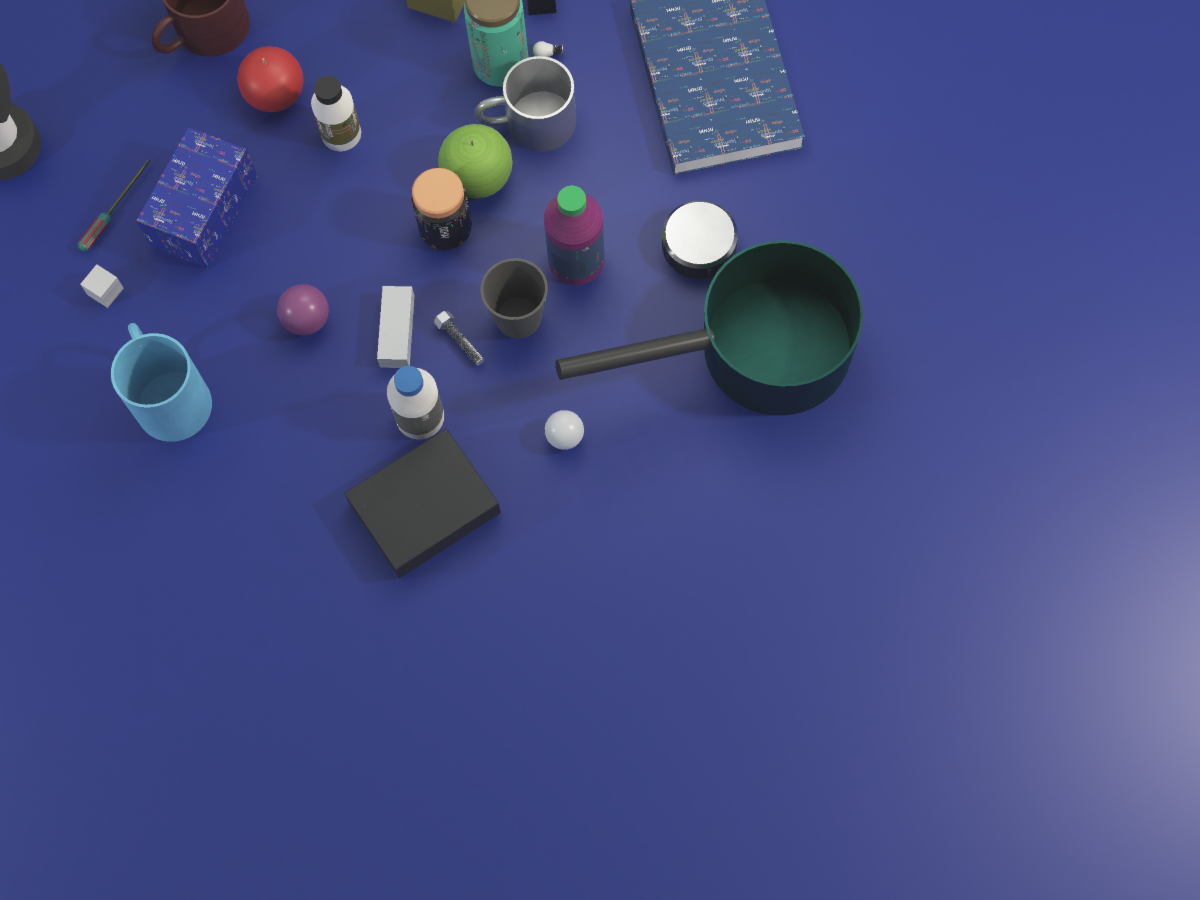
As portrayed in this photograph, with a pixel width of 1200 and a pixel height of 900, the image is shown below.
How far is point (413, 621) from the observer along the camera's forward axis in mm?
2033

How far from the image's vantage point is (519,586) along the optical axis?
2.044m

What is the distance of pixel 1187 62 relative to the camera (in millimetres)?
2237

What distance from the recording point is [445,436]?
81.26 inches

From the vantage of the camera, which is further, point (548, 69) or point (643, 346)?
point (548, 69)

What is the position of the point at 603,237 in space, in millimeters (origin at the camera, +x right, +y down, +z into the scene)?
(4, -235, 2113)

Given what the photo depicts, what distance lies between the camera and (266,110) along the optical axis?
2.213 m

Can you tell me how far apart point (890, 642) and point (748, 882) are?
294 mm

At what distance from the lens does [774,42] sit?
2227mm

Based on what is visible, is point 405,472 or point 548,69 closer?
point 405,472

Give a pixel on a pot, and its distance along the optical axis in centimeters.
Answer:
(762, 330), 213.2 centimeters

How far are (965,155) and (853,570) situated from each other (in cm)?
51.9

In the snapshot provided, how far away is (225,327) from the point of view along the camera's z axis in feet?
7.060

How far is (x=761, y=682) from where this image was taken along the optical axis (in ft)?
6.571

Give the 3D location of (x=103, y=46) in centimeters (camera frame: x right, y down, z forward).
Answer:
(-59.3, -48.2, 227.7)

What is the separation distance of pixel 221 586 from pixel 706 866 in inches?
23.45

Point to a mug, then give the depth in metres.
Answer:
(204, 26), 2.208 metres

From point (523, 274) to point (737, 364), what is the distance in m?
0.257
